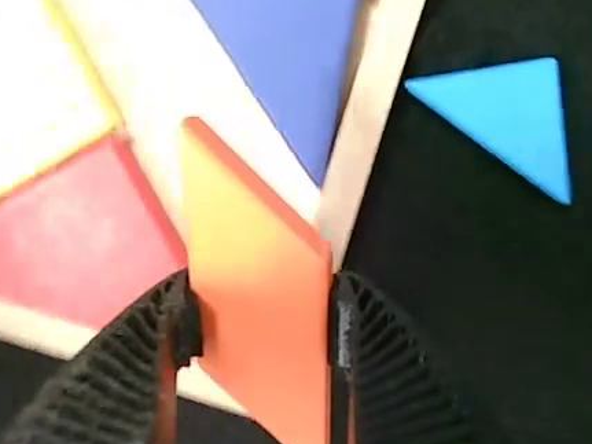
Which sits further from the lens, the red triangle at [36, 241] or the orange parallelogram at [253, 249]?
the red triangle

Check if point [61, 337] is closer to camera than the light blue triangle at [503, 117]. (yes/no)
no

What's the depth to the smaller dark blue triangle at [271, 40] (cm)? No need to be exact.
15 centimeters

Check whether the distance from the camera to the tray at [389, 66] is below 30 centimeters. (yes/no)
yes

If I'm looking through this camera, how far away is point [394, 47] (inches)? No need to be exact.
6 inches

